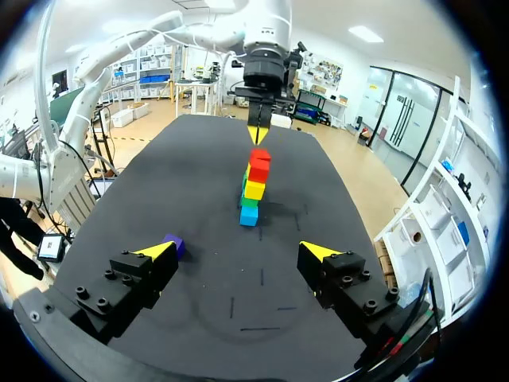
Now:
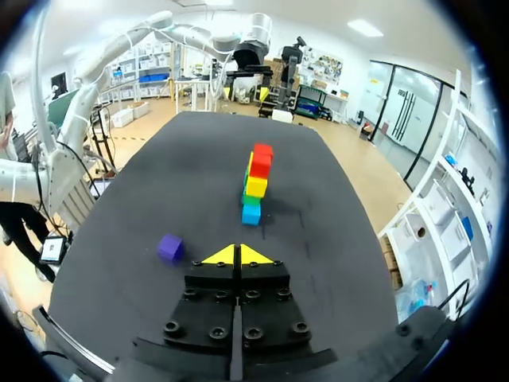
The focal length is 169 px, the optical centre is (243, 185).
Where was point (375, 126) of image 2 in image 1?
[374, 131]
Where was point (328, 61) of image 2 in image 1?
[328, 66]
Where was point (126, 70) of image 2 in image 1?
[128, 70]
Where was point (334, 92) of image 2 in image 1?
[333, 97]
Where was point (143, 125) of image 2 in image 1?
[143, 126]
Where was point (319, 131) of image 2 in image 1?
[317, 136]
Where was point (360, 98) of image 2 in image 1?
[359, 103]
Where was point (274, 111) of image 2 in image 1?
[273, 115]
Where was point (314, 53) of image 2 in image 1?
[314, 58]
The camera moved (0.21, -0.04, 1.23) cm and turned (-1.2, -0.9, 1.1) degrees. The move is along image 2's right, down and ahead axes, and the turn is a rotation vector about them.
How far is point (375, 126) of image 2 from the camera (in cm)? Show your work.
Match in image 1: (374, 131)
Lens distortion: too large to triangulate
Depth ~ 322.9 cm
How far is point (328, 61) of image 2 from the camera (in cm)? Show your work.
Match in image 1: (328, 66)
Lens distortion: too large to triangulate
Depth ~ 312.3 cm
